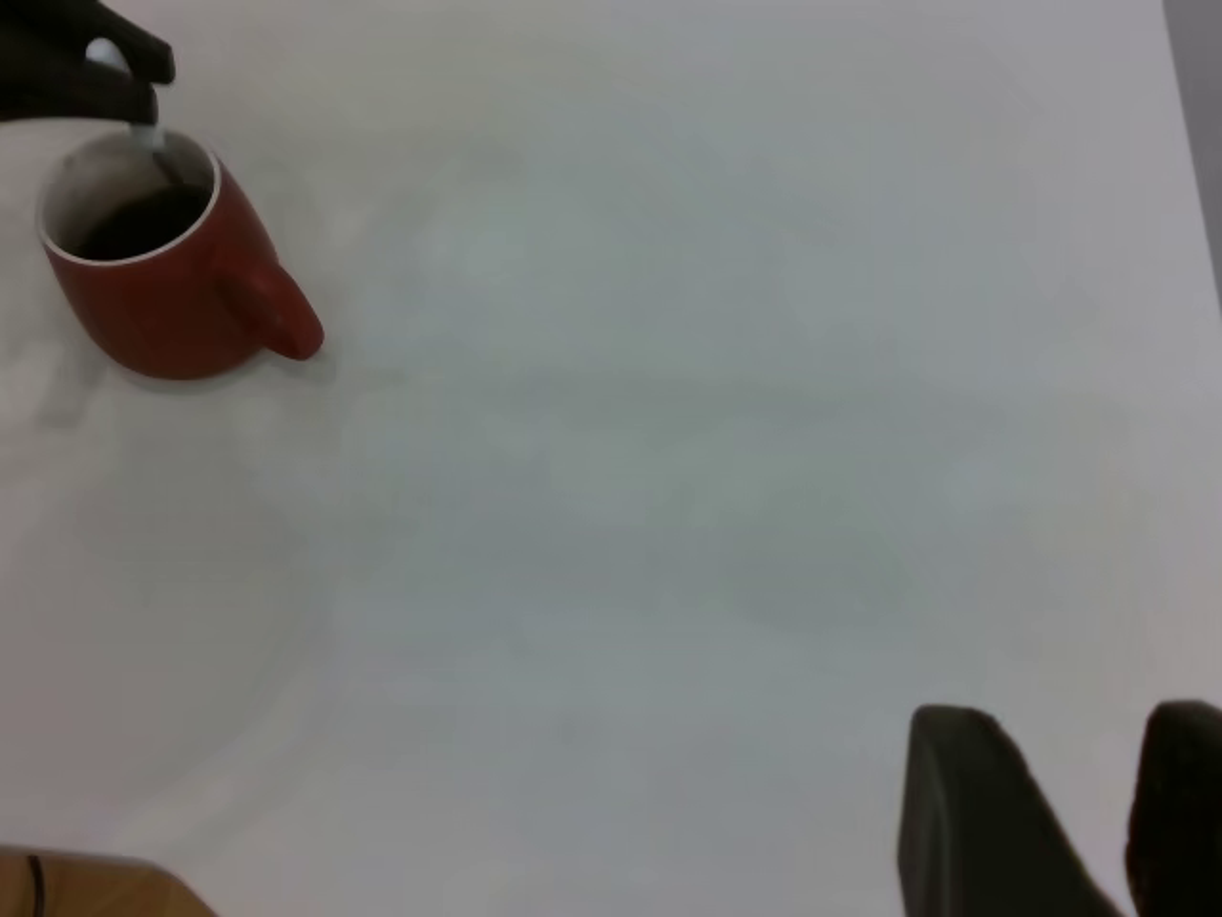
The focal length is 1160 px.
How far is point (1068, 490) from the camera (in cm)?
54.1
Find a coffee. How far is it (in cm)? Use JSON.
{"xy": [146, 224], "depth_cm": 56.2}
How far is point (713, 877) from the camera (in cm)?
45.8
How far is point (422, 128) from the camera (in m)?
0.660
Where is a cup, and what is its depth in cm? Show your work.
Pixel: (184, 310)
Opposite edges: (81, 319), (255, 216)
Size in the image = √((255 - 81)² + (319 - 216)²) = 202 px
Real size ≈ 9.1 cm
Depth = focal length × real size / size in the image = 1160 × 9.1 / 202 = 52.3 cm
